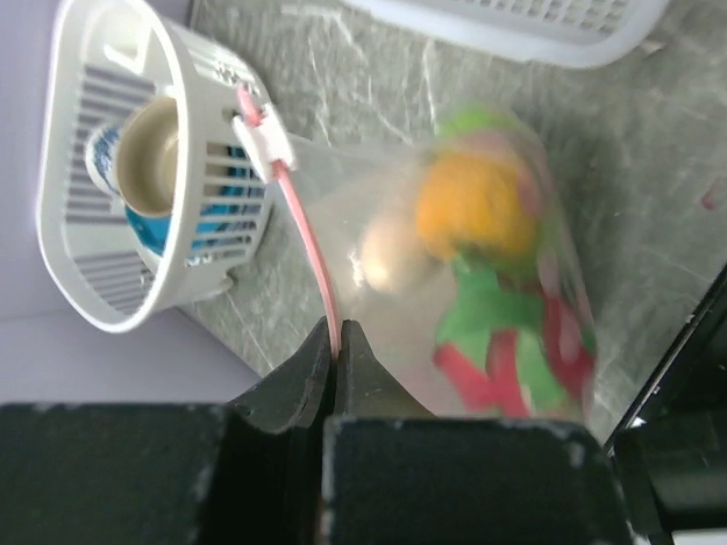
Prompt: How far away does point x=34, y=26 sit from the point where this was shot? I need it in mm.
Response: 561mm.

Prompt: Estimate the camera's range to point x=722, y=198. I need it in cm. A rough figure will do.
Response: 33cm.

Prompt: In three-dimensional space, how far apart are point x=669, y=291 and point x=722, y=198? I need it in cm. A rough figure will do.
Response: 8cm.

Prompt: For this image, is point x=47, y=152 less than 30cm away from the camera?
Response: No.

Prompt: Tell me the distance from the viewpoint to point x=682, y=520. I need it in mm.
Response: 232mm.

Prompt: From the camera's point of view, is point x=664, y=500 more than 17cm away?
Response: Yes.

